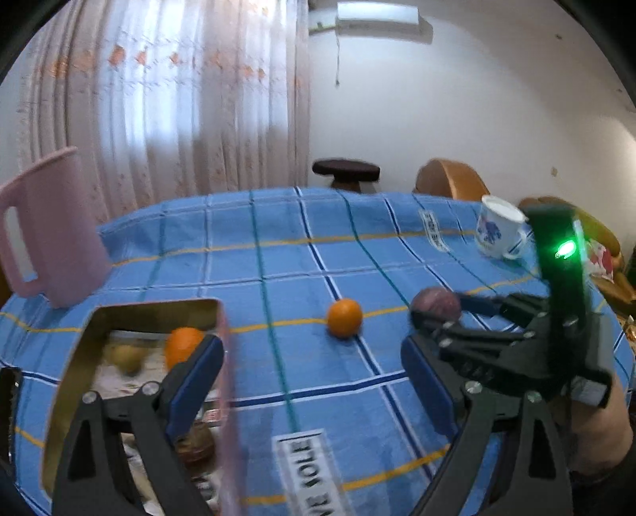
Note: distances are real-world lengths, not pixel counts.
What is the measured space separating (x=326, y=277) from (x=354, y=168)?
1858mm

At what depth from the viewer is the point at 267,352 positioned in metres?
0.20

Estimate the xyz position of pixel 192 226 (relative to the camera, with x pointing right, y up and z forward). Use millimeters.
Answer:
(-188, 71, 349)

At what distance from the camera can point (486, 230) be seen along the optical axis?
359 millimetres

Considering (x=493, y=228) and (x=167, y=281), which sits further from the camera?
(x=493, y=228)

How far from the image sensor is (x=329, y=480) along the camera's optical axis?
0.12 metres

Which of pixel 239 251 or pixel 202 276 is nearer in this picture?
pixel 202 276

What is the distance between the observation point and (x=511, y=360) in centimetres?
8.9

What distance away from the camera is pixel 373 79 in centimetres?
179.3

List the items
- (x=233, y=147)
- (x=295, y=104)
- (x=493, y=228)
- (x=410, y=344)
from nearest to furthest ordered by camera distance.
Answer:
1. (x=410, y=344)
2. (x=493, y=228)
3. (x=233, y=147)
4. (x=295, y=104)

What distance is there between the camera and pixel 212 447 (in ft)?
0.39

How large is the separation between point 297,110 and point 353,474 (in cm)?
246.2

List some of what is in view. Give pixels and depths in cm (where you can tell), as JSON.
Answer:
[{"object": "metal tray", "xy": [95, 318]}, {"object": "pink jug", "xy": [48, 230]}, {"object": "dark stool", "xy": [346, 169], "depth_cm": 188.3}]

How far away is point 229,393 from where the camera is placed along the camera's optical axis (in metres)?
0.15

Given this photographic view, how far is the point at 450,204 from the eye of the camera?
1.431ft

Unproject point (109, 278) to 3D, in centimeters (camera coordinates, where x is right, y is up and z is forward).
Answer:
(-31.3, -1.0, 28.2)

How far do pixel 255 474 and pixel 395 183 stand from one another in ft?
8.55

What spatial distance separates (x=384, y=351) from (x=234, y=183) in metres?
1.47
